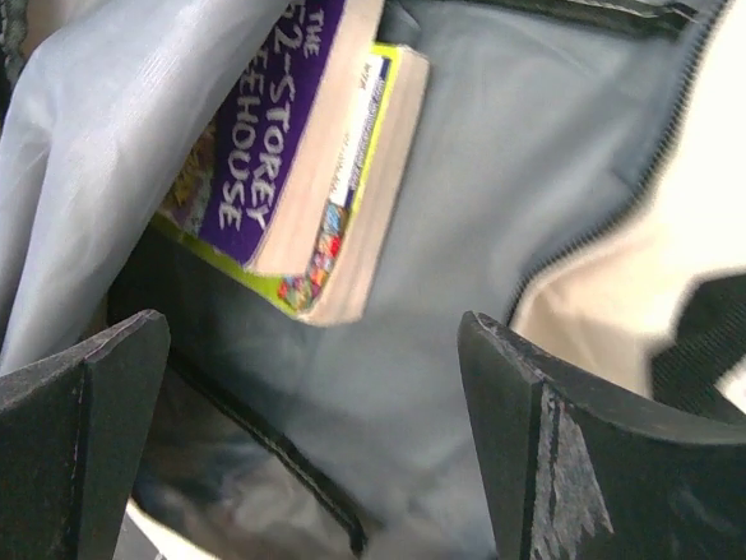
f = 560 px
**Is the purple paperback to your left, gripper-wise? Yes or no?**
yes

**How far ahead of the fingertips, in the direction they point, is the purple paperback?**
107 millimeters ahead.

